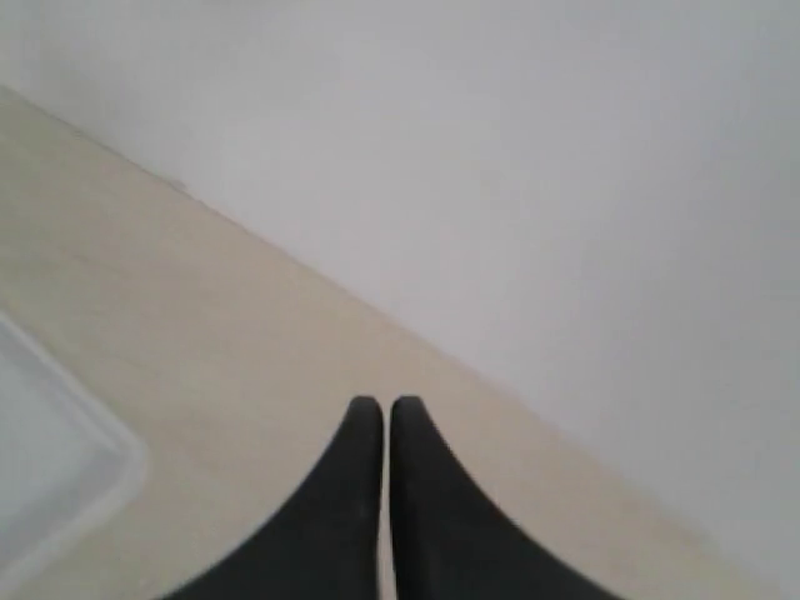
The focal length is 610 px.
Q1. distance from fingertips to the white tray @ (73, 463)?
A1. approximately 13.0 in

